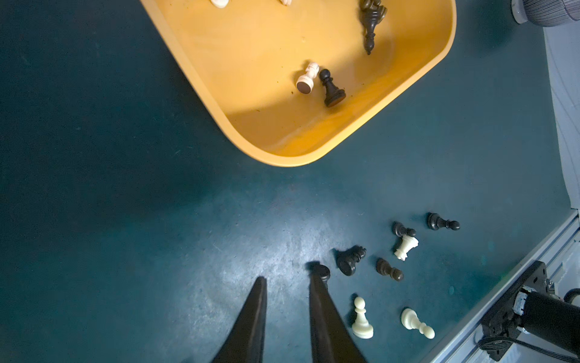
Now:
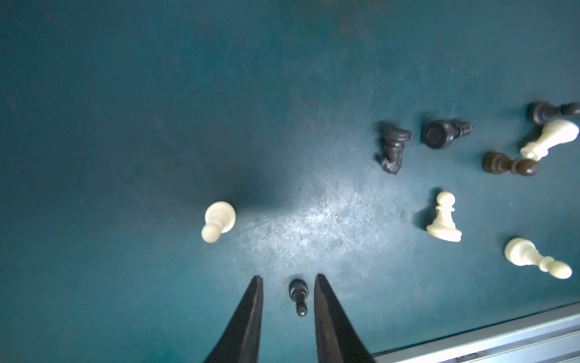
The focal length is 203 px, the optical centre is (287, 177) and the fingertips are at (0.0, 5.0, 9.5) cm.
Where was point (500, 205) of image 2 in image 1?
[391, 292]
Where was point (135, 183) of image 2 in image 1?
out of view
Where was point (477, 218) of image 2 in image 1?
[380, 305]
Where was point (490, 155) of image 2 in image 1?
[379, 261]
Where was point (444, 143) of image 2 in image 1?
[351, 272]
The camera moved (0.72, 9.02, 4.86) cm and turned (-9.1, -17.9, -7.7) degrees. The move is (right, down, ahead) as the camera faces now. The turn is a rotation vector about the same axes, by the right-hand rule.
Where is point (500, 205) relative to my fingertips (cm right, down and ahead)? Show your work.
Same point in image 1: (391, 292)
Lens distortion: small, but non-square pixels can throw off triangulation
Depth by eye ≈ 16.5 cm
Right of the camera = (x - centre x) * depth / focal length = (500 - 287) * 16.5 / 203 = 17.3 cm
Down from the camera = (y - centre y) * depth / focal length = (205 - 177) * 16.5 / 203 = 2.3 cm
Offset = (right, down, depth) - fingertips = (17.3, 2.3, 16.5) - (0.0, 5.0, 9.5) = (17.3, -2.7, 7.0) cm
If I closed now, would that point be between the fingertips? no
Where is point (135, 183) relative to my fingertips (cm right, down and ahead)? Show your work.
Same point in image 1: out of view, so can't triangulate
Depth by eye ≈ 14.4 cm
Right of the camera = (x - centre x) * depth / focal length = (135 - 287) * 14.4 / 203 = -10.8 cm
Down from the camera = (y - centre y) * depth / focal length = (183 - 177) * 14.4 / 203 = 0.4 cm
Offset = (right, down, depth) - fingertips = (-10.8, 0.4, 14.4) - (0.0, 5.0, 9.5) = (-10.8, -4.6, 4.9) cm
If I closed now, would that point be between the fingertips? no
